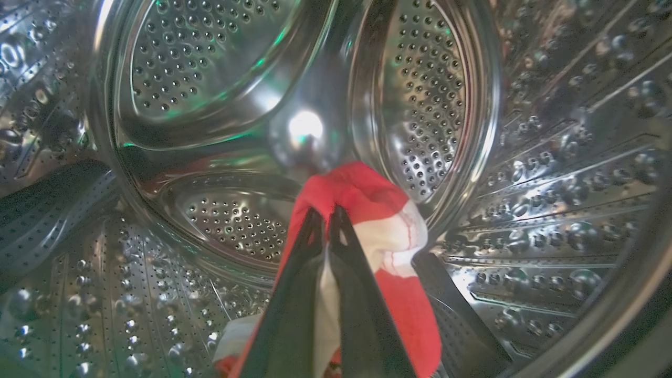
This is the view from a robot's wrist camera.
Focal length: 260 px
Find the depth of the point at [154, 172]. ~275 mm
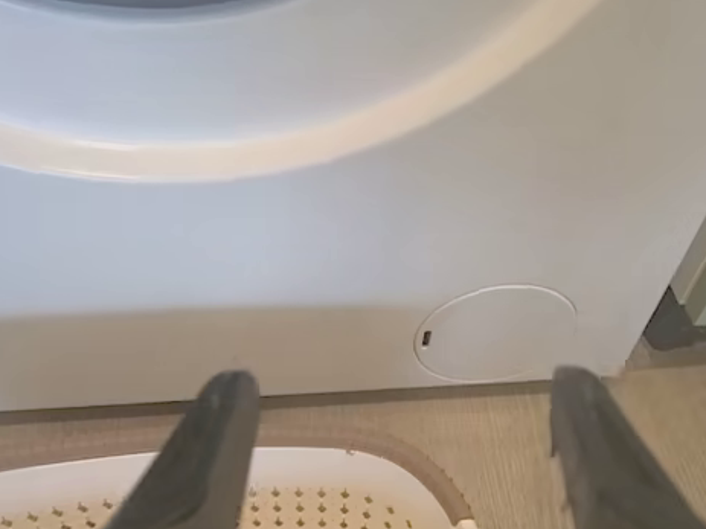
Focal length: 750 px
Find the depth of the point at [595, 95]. ~353 mm
